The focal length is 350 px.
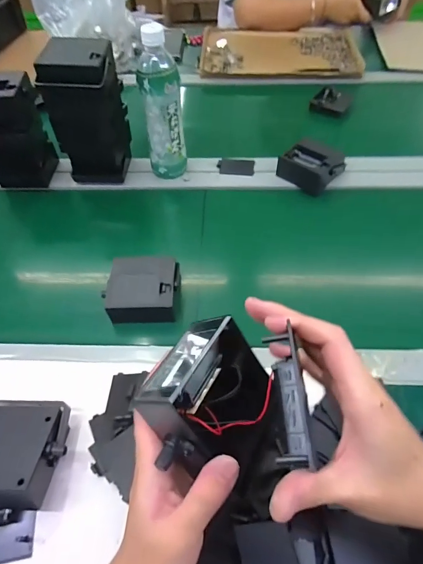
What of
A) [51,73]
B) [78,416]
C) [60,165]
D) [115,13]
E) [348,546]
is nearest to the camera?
[348,546]

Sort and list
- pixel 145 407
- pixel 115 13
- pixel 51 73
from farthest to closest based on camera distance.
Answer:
pixel 115 13, pixel 51 73, pixel 145 407

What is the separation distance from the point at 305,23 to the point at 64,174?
836 mm

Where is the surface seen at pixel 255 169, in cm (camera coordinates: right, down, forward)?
(8.0, -20.6, 64.2)

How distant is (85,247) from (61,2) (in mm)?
572

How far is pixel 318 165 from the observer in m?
0.586

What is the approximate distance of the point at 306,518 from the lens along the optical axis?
0.307m

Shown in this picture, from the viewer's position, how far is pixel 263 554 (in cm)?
27.4

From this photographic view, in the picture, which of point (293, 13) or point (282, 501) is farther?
point (293, 13)

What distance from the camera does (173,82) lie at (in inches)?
19.52

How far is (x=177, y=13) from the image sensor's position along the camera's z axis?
2304 mm

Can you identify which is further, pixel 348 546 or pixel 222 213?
pixel 222 213

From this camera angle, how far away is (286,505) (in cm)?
16.7

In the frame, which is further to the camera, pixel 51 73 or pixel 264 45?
pixel 264 45

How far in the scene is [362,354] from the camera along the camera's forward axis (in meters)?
0.429

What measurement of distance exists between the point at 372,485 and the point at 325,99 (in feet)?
2.639

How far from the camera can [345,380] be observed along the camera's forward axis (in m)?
0.203

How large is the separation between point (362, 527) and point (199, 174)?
0.546 meters

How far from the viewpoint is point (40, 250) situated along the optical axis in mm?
731

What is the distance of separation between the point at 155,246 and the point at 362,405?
601mm

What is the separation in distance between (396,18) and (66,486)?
1386mm

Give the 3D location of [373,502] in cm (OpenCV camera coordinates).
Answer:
(8.7, 11.8, 18.7)

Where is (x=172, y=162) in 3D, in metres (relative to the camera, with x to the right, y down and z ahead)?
(-0.067, -0.204, 0.596)
